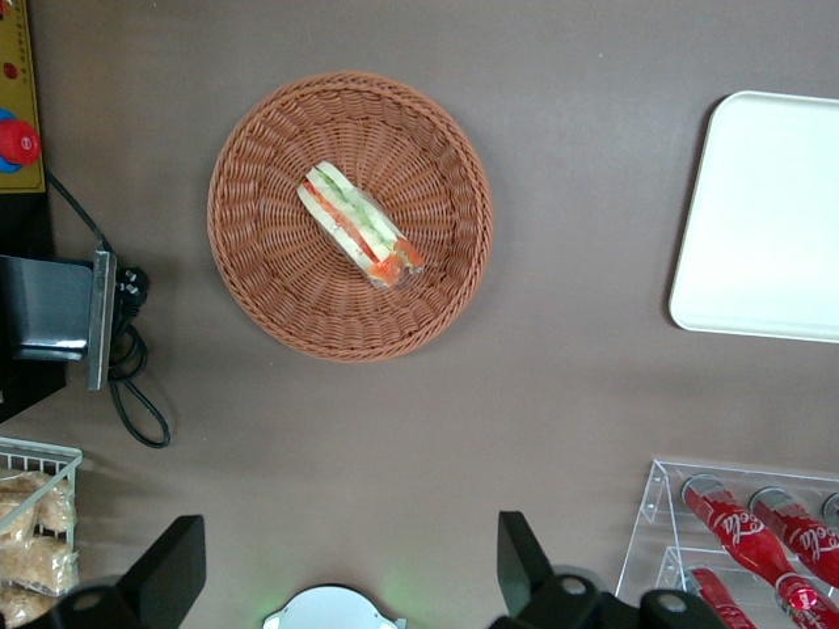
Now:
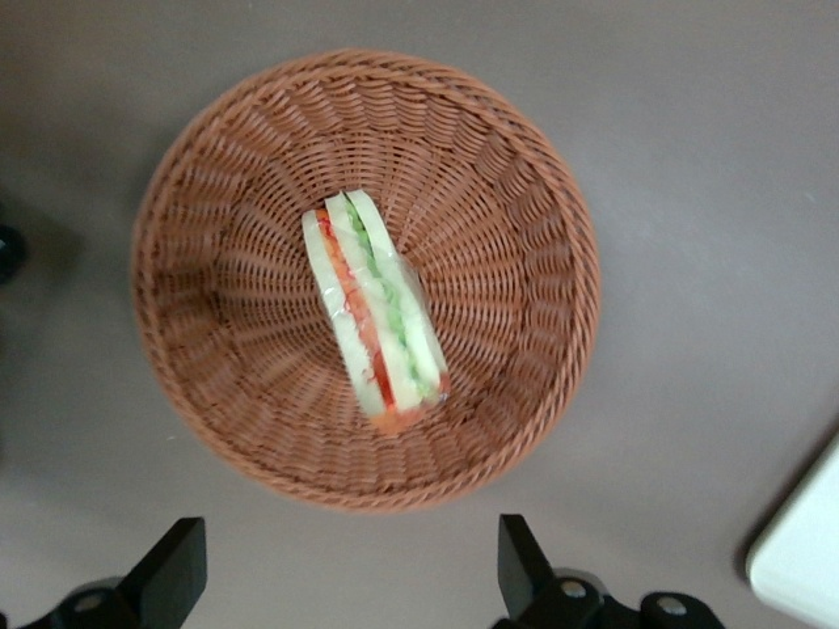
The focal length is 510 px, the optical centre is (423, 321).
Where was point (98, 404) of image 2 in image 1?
[221, 357]
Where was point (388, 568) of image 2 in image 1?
[436, 400]
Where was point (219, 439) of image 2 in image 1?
[299, 339]
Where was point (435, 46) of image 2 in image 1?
[334, 60]
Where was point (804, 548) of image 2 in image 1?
[702, 286]
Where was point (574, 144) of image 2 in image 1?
[441, 84]
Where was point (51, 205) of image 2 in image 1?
[153, 245]
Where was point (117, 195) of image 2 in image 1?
[187, 225]
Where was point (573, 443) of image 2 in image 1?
[520, 273]
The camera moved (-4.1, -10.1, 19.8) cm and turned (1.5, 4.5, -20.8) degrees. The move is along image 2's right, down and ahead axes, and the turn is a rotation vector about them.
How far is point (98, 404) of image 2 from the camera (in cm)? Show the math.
Same point in image 1: (221, 357)
Lens distortion: small
Corrected for the turn = (221, 357) rotated by (-1.5, -4.5, 20.8) degrees = (172, 287)
Disparity in y = 287 − 404 = -117 px
Pixels from centre = 287 − 321 = -34 px
Depth = (focal length × move down − pixels from centre × move ahead) / disparity = (510 × (-10.1) − (-34) × 19.8) / (-117) = (-5151 − (-673.2)) / (-117) = -4477.8 / (-117) = 38.3 cm
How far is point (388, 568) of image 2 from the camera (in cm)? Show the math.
Same point in image 1: (436, 400)
Lens distortion: small
Corrected for the turn = (436, 400) rotated by (-1.5, -4.5, 20.8) degrees = (365, 406)
Disparity in y = 406 − 568 = -162 px
Pixels from centre = 406 − 321 = 85 px
Depth = (focal length × move down − pixels from centre × move ahead) / disparity = (510 × (-10.1) − 85 × 19.8) / (-162) = (-5151 − 1683) / (-162) = -6834 / (-162) = 42.2 cm
